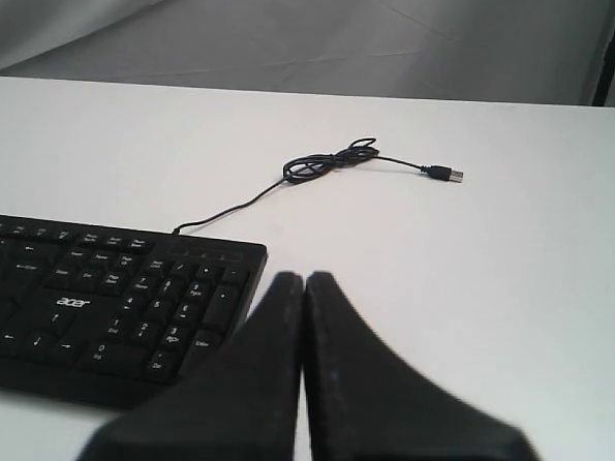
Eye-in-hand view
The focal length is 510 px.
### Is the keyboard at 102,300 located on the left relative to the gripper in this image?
yes

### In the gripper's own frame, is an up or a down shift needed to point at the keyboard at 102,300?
You'd move down.

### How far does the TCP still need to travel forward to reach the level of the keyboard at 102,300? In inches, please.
6.6 inches ahead.

